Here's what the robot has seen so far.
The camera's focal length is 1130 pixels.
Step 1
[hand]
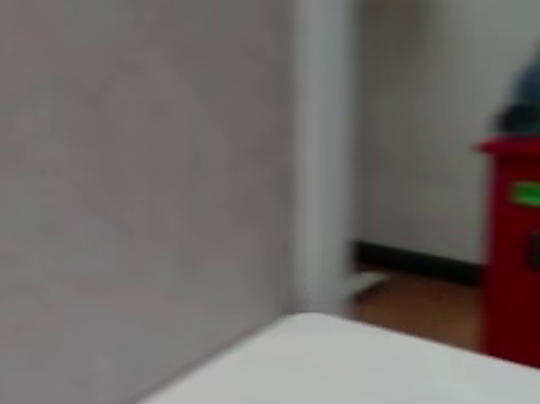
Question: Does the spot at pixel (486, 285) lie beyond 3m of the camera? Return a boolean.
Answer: false

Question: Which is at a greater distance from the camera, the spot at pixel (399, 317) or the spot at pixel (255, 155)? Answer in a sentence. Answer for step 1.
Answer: The spot at pixel (399, 317) lies farther out.

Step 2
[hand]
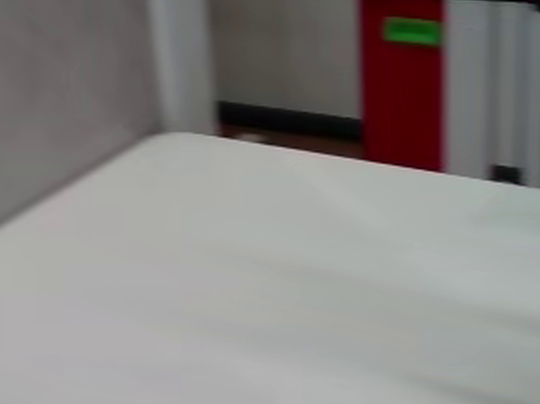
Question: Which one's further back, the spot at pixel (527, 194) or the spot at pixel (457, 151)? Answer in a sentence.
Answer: The spot at pixel (457, 151) is deeper.

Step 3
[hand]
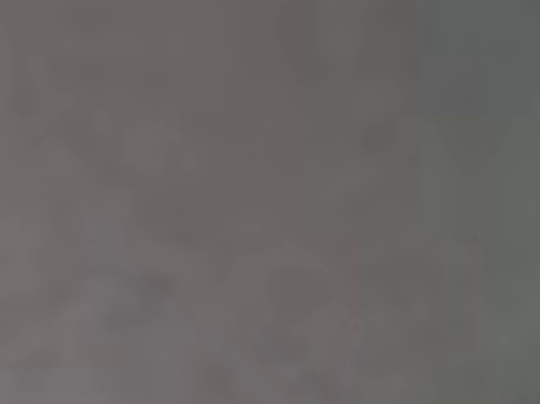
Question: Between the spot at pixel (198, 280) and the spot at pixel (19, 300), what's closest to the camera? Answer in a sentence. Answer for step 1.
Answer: The spot at pixel (19, 300) is the nearer one.

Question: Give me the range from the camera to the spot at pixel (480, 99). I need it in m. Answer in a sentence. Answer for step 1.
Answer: The camera is 2.799m from the spot at pixel (480, 99).

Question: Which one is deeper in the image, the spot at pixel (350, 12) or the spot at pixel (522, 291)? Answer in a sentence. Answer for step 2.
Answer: It would be the spot at pixel (350, 12).

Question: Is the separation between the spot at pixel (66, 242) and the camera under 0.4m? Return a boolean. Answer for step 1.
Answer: false

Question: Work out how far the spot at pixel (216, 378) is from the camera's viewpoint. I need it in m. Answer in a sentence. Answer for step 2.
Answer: The spot at pixel (216, 378) sits about 0.573m away.

